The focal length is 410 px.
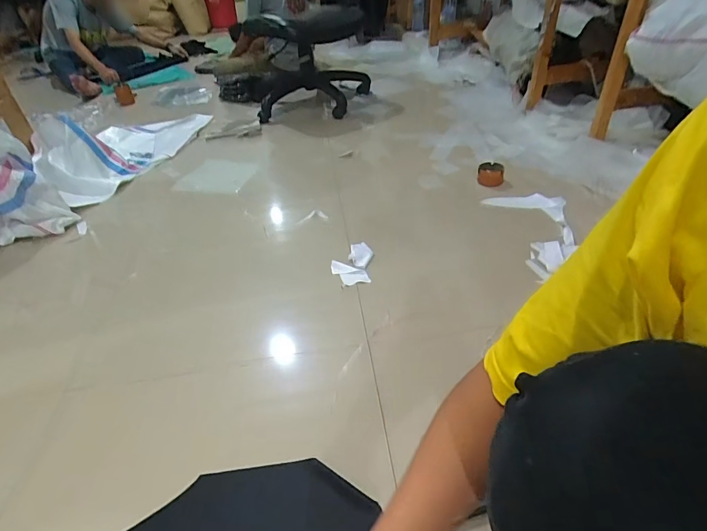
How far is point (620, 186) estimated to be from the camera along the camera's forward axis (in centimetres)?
128.2

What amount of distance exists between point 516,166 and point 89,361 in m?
1.273

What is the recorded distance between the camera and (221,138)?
5.331 ft

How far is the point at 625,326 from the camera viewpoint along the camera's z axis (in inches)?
11.44

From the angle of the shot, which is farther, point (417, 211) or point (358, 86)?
point (358, 86)

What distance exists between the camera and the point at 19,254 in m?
1.106

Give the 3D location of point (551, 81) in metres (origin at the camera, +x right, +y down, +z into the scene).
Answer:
(0.794, -0.734, 1.641)

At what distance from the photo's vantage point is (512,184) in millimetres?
1290

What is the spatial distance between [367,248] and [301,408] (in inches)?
18.27

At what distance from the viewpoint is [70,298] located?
1007 mm

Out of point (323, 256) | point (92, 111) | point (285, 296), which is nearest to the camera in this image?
point (285, 296)

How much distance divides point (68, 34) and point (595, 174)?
8.108ft

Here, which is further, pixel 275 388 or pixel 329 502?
pixel 275 388

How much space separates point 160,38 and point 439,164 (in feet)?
6.104

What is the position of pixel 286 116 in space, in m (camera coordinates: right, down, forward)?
(-0.311, -0.693, 1.906)

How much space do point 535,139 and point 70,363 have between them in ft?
5.087

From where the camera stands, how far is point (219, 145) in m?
1.629

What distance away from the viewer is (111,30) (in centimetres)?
214.0

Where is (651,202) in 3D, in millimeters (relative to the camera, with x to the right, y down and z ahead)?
(183, -39, 252)

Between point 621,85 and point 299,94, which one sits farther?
point 299,94

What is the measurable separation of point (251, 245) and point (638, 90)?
4.419 feet

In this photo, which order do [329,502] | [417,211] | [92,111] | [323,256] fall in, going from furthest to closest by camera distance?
1. [92,111]
2. [417,211]
3. [323,256]
4. [329,502]

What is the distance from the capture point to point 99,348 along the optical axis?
0.848m
